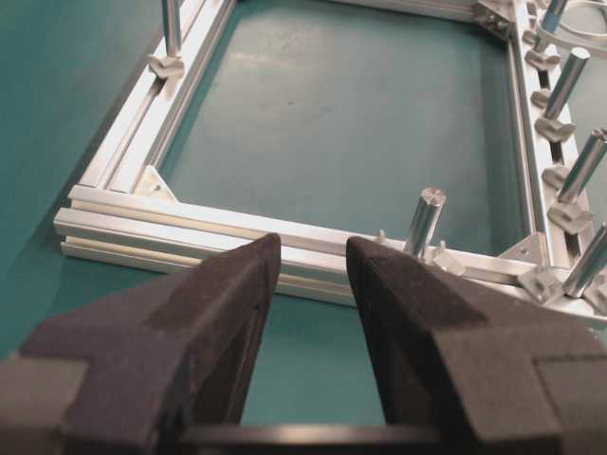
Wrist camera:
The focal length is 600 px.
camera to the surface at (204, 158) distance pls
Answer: ~16.2in
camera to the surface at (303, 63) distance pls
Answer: ~19.5in
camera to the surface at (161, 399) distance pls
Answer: ~2.6in
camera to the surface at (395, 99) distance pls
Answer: ~18.6in
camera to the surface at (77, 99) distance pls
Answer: ~17.5in
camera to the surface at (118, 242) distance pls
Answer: ~13.3in
